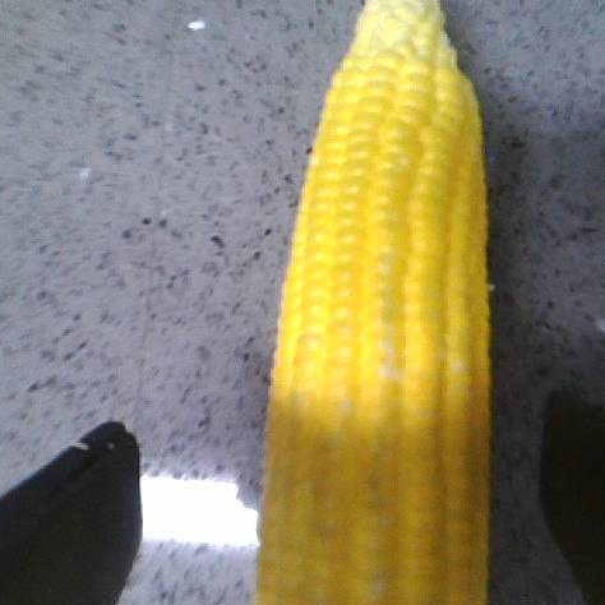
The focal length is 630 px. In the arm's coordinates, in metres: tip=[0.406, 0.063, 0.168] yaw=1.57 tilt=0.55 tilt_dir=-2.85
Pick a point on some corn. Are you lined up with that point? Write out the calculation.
Corn: at (375, 520)
Going straight down, the gripper lands at: (349, 464)
Gap right in the image ≈ 0.005 m
Gap up in the image ≈ -0.010 m
Image right, in the arm's axes = (cos(yaw), sin(yaw)) = (cos(1.57), sin(1.57)) = (0.001, 1.000)
Image up, in the arm's axes = (-sin(yaw), cos(yaw)) = (-1.000, 0.001)
Move = gap right * image right + gap up * image up = 0.005 * (0.001, 1.000) + (-0.010) * (-1.000, 0.001) = (0.010, 0.005) m
Goal = tip + move = (0.406, 0.063) + (0.010, 0.005) = (0.416, 0.068) m
Length of the move = sqrt(0.010^2 + 0.005^2) = 0.011 m
Lined up (within 0.02 m)? 0.011 < 0.02, so yes
